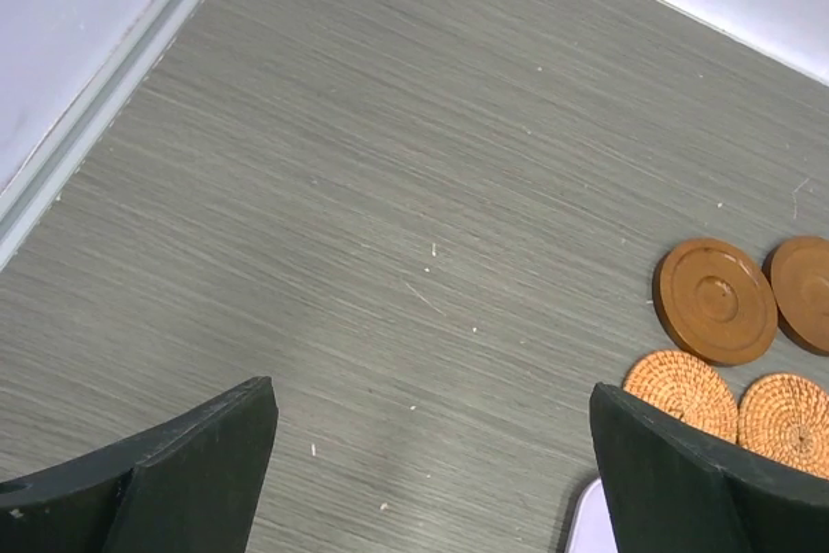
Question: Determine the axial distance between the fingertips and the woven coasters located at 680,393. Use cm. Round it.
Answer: 14

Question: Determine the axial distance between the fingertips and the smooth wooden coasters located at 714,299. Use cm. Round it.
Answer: 22

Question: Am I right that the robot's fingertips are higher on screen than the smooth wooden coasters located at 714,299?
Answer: no

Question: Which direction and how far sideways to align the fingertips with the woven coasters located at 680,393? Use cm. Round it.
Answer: right by 18

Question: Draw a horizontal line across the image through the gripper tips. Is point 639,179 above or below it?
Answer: above

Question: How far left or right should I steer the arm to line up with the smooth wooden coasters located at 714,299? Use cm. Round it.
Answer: right by 23

